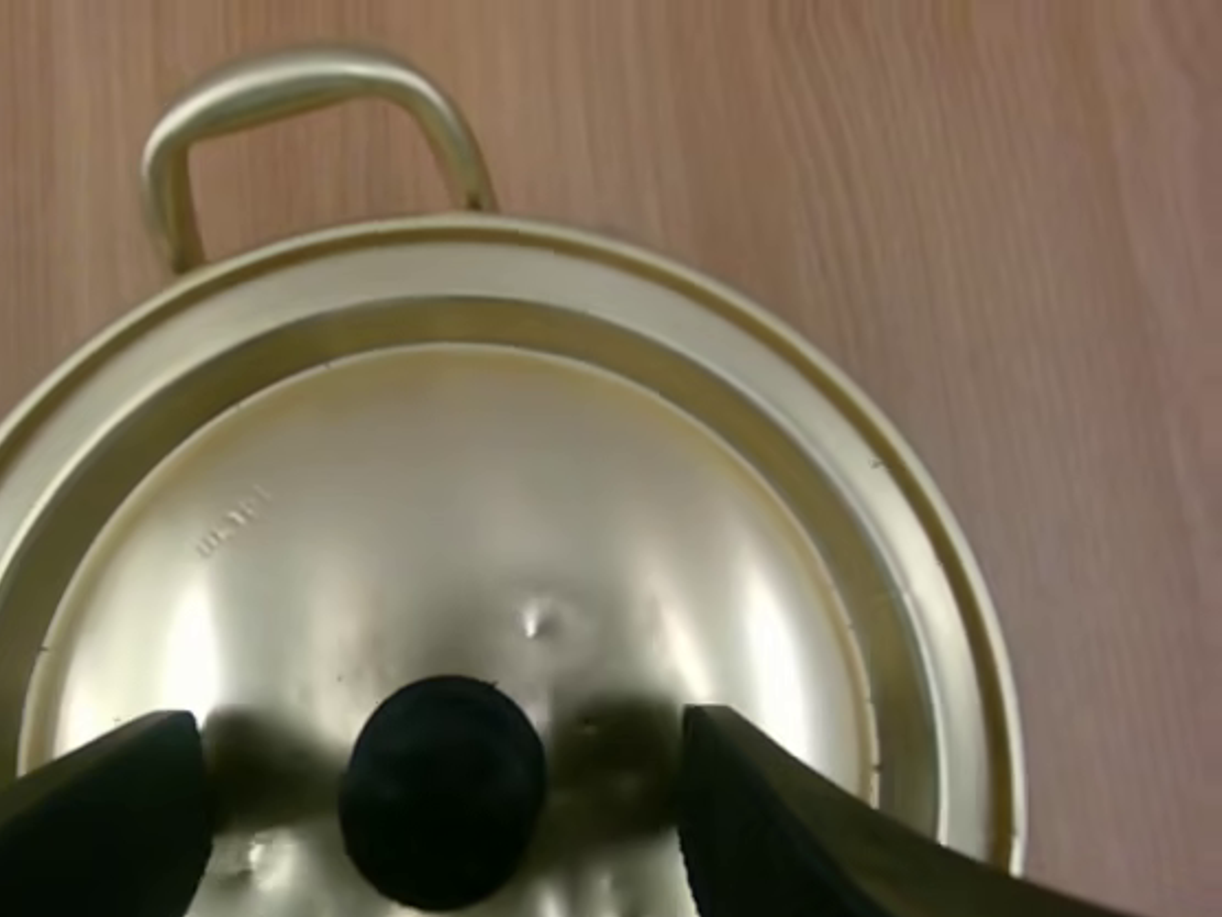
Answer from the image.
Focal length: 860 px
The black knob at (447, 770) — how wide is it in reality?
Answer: approx. 0.027 m
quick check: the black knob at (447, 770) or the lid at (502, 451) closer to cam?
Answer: the black knob
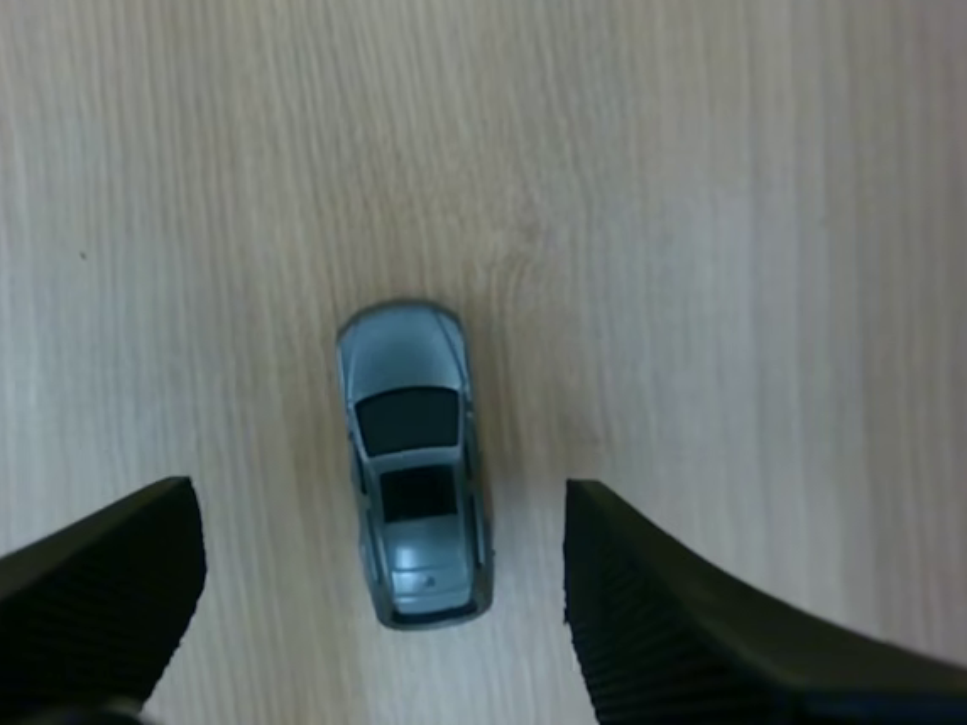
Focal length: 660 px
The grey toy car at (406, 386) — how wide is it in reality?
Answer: approx. 0.024 m
